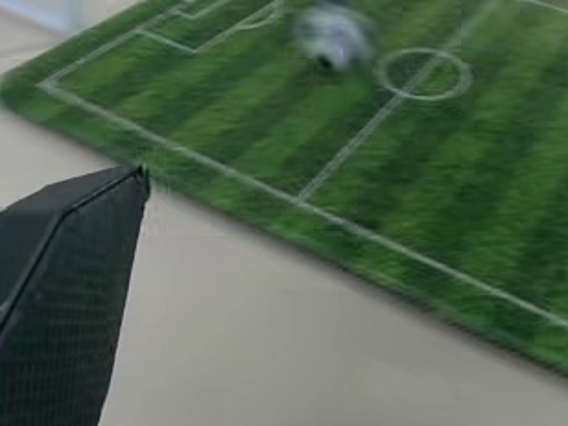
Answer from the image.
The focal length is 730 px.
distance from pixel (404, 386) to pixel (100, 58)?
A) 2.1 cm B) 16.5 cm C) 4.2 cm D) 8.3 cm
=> B) 16.5 cm
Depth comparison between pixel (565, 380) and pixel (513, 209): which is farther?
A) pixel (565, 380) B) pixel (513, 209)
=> B) pixel (513, 209)
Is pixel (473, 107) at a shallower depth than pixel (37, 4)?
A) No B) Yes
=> B) Yes
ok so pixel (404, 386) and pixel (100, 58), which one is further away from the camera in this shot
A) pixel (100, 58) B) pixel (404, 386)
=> A) pixel (100, 58)
